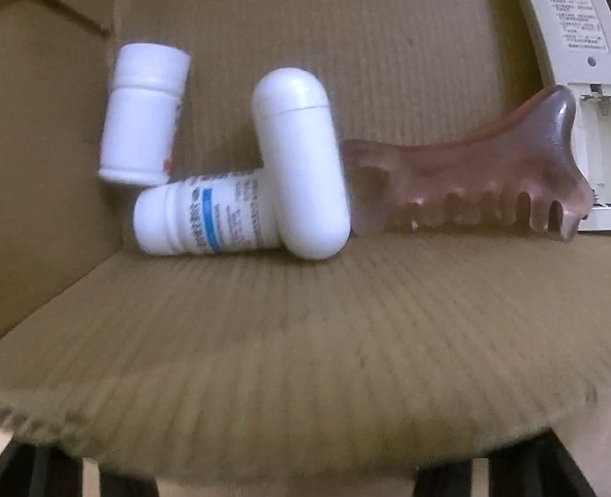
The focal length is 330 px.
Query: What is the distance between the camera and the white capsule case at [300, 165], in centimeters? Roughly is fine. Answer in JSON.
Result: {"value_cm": 8}
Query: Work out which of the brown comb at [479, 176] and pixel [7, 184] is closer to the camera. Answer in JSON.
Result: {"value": "pixel [7, 184]"}
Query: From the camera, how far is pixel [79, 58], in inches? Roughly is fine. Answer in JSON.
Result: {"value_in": 3}
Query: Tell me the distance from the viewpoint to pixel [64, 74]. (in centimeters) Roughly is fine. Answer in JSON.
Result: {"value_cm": 8}
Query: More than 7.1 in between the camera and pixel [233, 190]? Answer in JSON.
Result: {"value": false}
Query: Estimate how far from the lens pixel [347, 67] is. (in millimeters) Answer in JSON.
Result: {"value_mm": 110}
